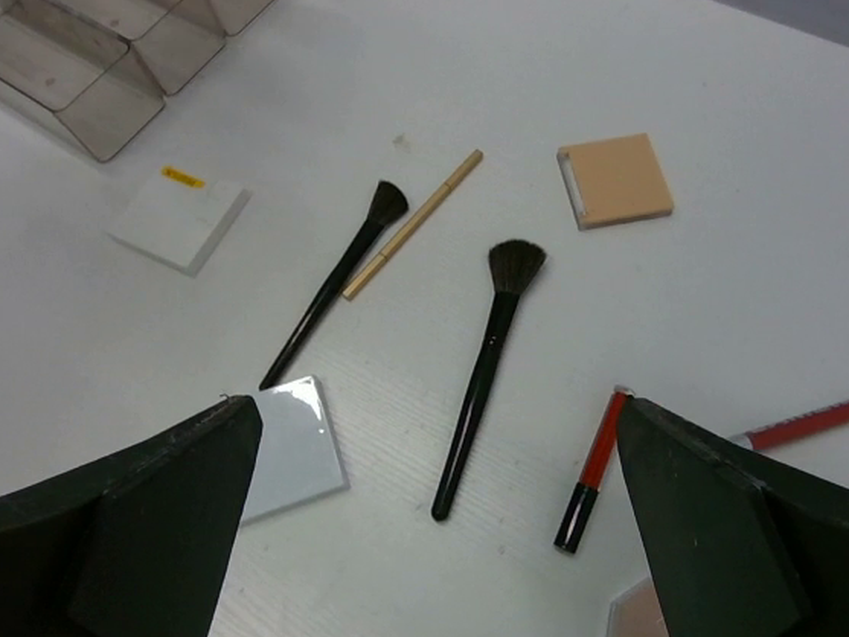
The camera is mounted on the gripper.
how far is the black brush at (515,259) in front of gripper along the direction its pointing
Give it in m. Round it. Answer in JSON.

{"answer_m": 0.21}

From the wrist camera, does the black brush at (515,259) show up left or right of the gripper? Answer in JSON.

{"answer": "right"}

